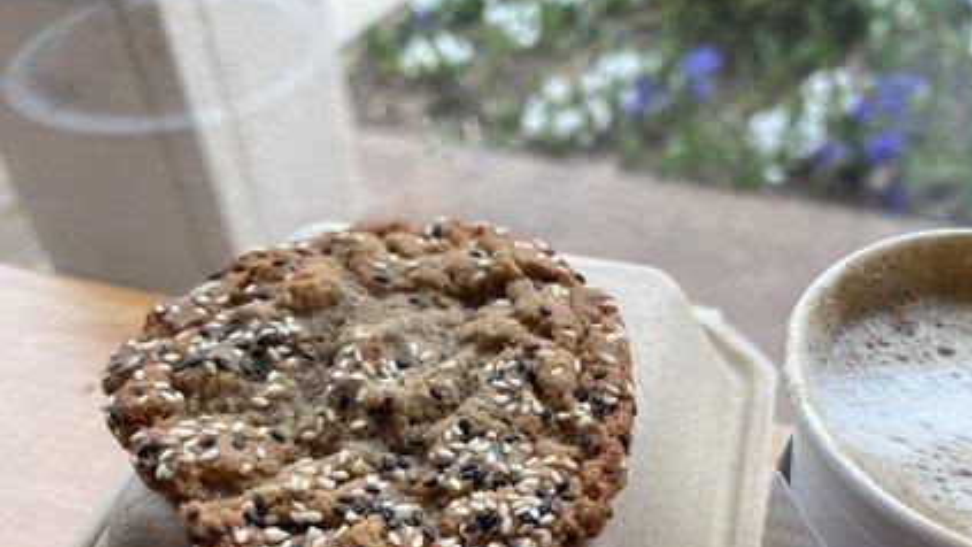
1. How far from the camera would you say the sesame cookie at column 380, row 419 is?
12.6 inches
